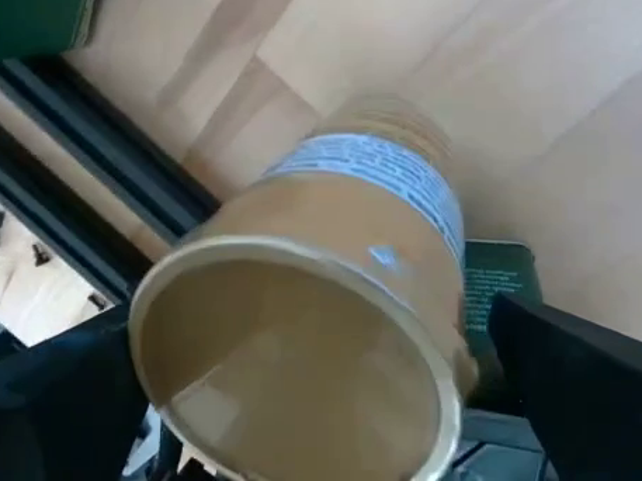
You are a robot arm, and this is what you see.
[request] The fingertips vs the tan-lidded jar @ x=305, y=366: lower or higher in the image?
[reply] higher
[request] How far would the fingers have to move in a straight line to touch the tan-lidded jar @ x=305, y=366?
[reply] approx. 1.9 centimetres
